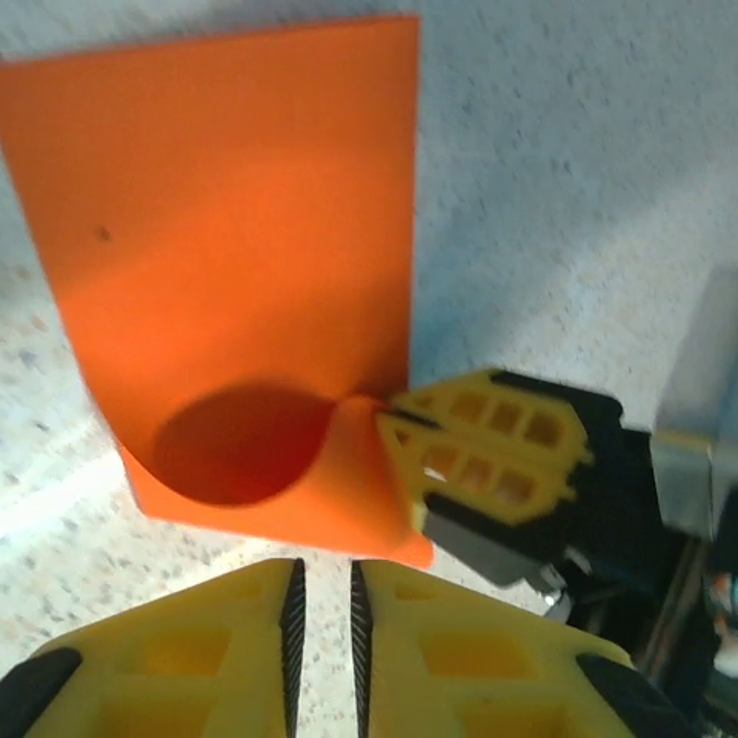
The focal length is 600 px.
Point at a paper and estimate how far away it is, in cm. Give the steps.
Position in the image: (243, 231)
Edges: (196, 38), (210, 527)
Span in the image = √((210 − 196)² + (527 − 38)²) = 489 px
Actual span ≈ 11.8 cm
Distance from the camera = focal length × actual span / span in the image = 600 × 11.8 / 489 = 14.5 cm
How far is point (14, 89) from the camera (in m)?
0.10
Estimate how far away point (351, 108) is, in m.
0.15
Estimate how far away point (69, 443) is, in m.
0.13
